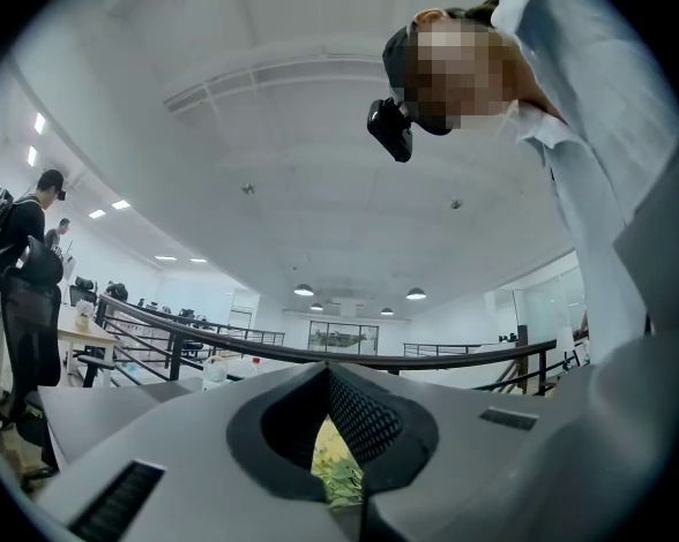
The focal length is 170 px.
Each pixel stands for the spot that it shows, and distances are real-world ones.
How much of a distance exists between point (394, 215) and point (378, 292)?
416.8 cm

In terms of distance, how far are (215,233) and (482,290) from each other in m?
5.978

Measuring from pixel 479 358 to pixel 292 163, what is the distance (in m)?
3.365

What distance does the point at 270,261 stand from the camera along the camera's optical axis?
5.118 metres

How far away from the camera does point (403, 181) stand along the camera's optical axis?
2.756m

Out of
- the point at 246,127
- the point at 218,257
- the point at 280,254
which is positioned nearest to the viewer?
the point at 246,127

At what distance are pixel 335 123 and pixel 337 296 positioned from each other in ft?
18.191

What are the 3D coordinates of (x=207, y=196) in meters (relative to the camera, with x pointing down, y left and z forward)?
(-1.330, 2.308, 2.476)

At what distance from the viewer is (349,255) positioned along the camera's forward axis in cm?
510.8

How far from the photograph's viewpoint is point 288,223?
158.53 inches

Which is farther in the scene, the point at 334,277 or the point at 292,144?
the point at 334,277

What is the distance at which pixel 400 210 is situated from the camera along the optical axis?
3386mm

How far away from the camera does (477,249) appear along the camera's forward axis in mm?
3601

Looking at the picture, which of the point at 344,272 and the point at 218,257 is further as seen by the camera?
the point at 344,272

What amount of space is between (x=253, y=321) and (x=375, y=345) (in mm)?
4384

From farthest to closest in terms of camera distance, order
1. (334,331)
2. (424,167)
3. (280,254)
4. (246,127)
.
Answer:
(334,331), (280,254), (424,167), (246,127)

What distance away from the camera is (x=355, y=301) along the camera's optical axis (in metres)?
6.571

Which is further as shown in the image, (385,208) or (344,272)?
(344,272)

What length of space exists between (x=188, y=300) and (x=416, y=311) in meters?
8.027

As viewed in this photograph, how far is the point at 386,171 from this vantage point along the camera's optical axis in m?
2.615

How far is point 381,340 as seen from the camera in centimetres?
611.2

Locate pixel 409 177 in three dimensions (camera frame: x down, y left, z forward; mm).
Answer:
(-1592, -1184, 2646)

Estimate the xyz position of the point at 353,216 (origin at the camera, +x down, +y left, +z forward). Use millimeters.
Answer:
(-1196, -317, 3694)
